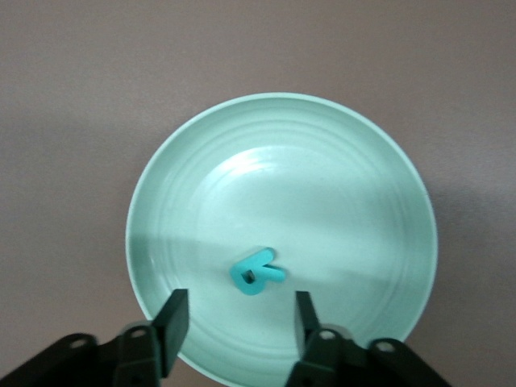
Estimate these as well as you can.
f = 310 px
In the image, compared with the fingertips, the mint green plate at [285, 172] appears higher.
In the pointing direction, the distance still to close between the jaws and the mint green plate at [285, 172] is 2 in.
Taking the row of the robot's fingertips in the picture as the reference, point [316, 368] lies below it.
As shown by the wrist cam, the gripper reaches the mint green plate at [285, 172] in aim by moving up.
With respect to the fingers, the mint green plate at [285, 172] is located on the right.
